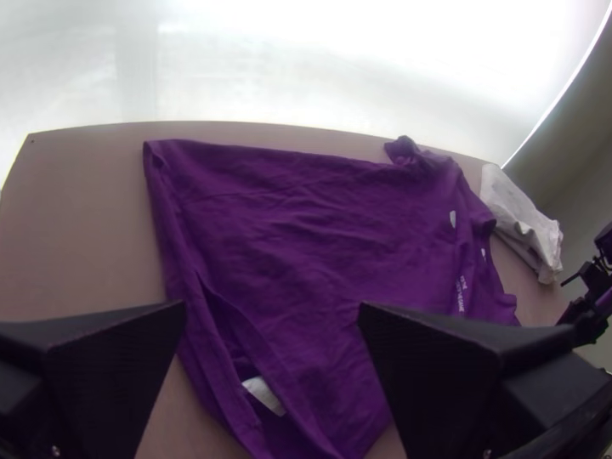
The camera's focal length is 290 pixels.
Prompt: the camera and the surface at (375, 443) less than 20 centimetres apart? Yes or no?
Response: no

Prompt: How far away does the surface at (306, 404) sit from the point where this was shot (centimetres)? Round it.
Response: 27 centimetres

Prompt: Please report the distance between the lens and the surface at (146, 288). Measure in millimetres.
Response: 284 millimetres

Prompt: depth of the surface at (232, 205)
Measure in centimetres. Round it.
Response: 37 centimetres

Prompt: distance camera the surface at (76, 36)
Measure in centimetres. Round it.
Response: 32 centimetres

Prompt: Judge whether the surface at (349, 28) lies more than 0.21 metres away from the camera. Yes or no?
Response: yes

